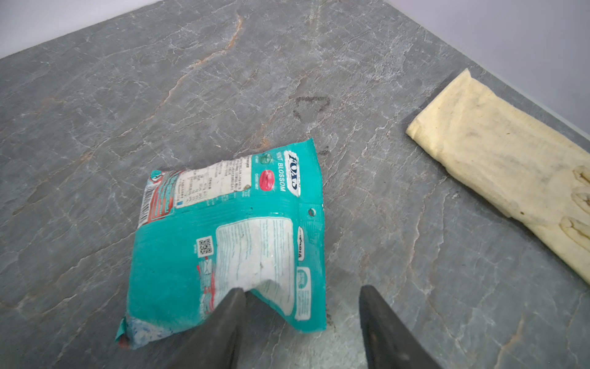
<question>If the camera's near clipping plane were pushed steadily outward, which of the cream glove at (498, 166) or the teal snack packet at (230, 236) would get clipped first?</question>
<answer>the teal snack packet</answer>
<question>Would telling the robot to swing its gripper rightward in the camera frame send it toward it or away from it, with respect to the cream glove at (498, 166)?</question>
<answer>toward it</answer>
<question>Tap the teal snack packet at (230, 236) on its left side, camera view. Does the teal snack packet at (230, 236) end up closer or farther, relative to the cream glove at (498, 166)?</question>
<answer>closer</answer>
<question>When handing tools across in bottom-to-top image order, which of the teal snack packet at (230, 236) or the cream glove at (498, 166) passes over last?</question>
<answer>the cream glove</answer>
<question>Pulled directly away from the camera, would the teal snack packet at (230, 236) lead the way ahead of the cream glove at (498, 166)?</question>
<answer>no</answer>
